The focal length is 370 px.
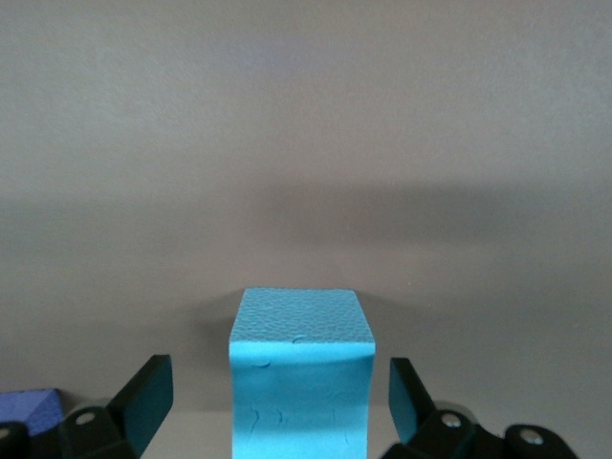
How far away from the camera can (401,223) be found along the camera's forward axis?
19.6cm

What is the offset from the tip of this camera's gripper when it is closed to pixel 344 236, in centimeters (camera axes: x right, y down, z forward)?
(3.0, -5.7, 3.3)

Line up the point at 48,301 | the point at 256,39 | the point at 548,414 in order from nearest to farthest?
the point at 256,39 < the point at 48,301 < the point at 548,414

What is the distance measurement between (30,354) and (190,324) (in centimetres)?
9.4

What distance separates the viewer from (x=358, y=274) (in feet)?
0.662

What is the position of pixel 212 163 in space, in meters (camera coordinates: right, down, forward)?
(-0.048, -0.034, 0.187)

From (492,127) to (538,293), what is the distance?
97 mm

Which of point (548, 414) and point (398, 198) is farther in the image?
point (548, 414)

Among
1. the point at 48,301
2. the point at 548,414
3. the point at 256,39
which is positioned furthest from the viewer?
the point at 548,414

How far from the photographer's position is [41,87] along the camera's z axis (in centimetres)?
17.8

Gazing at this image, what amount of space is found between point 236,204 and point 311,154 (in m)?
0.046

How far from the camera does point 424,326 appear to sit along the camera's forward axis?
20.9 centimetres

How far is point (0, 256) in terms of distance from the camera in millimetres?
195

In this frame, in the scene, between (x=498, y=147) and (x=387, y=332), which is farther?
(x=387, y=332)

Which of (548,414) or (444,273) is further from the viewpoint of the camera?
(548,414)

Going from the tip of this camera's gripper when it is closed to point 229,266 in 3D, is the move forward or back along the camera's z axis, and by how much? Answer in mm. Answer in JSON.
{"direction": "forward", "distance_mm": 35}

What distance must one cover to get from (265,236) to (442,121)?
10.8cm

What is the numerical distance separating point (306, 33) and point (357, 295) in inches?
5.33

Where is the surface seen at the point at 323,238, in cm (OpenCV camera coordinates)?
(0.8, 0.4, 19.7)

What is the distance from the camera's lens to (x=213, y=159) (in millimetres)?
187

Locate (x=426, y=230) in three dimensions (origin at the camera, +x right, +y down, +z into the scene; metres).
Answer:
(0.063, 0.000, 0.197)

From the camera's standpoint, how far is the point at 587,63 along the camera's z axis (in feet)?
0.593

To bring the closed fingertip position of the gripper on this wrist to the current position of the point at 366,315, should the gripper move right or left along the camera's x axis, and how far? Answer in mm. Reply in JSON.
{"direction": "right", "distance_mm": 43}

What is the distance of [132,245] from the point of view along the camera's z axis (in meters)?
0.195

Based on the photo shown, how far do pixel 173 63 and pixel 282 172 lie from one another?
7.3 cm

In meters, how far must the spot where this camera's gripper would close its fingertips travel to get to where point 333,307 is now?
0.037

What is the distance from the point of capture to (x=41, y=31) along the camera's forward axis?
6.79 inches
